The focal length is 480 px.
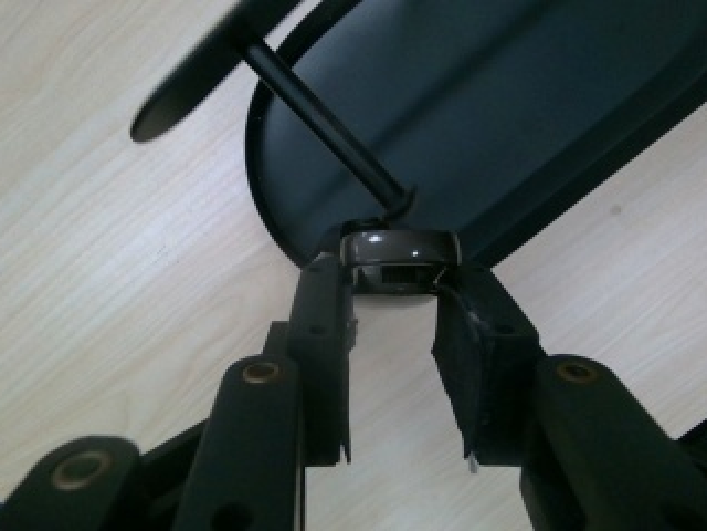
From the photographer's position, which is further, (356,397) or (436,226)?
(356,397)

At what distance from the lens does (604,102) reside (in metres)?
0.261

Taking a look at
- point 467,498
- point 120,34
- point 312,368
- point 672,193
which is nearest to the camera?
point 312,368

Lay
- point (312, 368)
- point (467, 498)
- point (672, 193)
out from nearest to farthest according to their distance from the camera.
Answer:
point (312, 368)
point (672, 193)
point (467, 498)

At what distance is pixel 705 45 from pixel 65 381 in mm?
407

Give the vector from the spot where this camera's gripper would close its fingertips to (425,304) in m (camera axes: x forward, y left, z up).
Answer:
(0.170, -0.033, -0.016)

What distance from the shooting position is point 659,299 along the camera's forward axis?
28.9 centimetres

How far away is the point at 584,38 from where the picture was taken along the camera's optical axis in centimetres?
25.3

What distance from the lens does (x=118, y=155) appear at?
25.6 centimetres

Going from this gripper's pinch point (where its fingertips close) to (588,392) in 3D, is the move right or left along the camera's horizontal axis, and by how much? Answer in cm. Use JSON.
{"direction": "right", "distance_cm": 2.4}

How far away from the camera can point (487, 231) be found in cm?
27.3

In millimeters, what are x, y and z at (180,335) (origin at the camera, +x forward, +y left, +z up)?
(279, 102, -41)

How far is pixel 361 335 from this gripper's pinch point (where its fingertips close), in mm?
175

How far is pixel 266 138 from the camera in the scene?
25.6 centimetres

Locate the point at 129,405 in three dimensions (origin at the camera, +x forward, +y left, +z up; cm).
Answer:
(28.6, 13.6, -8.5)

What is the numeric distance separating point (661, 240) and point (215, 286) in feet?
0.856

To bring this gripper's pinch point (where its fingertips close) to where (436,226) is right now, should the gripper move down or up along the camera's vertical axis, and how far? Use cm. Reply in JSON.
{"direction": "up", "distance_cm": 2.8}

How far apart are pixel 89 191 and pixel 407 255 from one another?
232 mm

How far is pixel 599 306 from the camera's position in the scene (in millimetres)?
287

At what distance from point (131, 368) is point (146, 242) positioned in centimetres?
7.7

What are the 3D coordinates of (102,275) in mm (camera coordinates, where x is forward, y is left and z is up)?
(269, 143, -6)

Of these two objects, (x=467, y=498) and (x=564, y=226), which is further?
(x=467, y=498)

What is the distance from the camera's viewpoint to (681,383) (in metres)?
0.301

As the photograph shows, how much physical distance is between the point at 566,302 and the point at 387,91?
0.161 meters

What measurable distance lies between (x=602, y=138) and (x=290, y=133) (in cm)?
17.1

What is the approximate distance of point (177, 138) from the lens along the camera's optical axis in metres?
0.256

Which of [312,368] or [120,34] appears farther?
[120,34]
